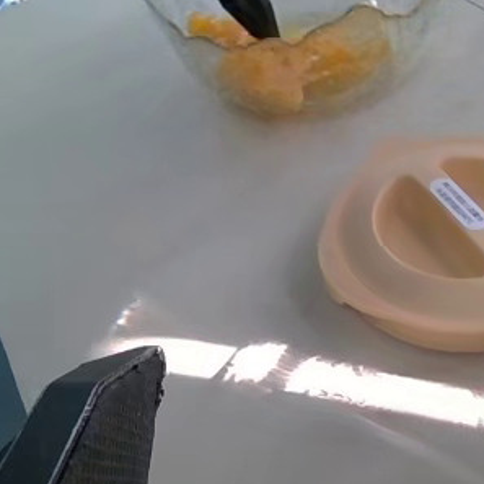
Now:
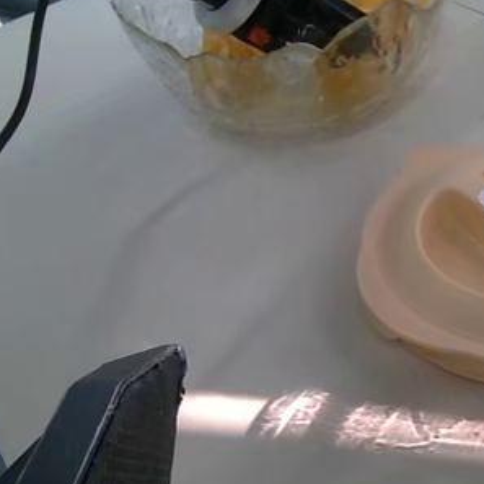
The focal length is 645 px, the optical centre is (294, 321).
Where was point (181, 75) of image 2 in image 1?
[187, 54]
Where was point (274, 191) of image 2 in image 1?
[264, 167]
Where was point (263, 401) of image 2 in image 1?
[231, 350]
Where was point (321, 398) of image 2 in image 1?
[281, 350]
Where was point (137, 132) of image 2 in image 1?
[151, 106]
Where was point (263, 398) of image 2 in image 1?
[231, 347]
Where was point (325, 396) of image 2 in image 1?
[283, 349]
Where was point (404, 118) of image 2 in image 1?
[389, 105]
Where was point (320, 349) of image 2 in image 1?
[283, 309]
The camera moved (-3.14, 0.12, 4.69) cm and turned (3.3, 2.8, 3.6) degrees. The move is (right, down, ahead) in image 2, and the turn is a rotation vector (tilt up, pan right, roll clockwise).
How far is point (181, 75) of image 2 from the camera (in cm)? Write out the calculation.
Same point in image 1: (187, 54)
Lens distortion: small
With the camera's turn undone = (187, 54) rotated by (-3.3, -2.8, -3.6) degrees = (142, 102)
Parallax in x = 142 − 181 = -39 px
Pixels from centre = 142 − 294 = -152 px
Depth = (focal length × move right − pixels from centre × move ahead) / parallax = (645 × (-3.14) − (-152) × 4.69) / (-39) = (-2025.3 − (-712.88)) / (-39) = -1312.42 / (-39) = 33.7 cm
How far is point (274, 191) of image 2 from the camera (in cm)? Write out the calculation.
Same point in image 1: (264, 167)
Lens distortion: small
With the camera's turn undone = (264, 167) rotated by (-3.3, -2.8, -3.6) degrees = (224, 208)
Parallax in x = 224 − 274 = -50 px
Pixels from centre = 224 − 294 = -70 px
Depth = (focal length × move right − pixels from centre × move ahead) / parallax = (645 × (-3.14) − (-70) × 4.69) / (-50) = (-2025.3 − (-328.3)) / (-50) = -1697 / (-50) = 33.9 cm
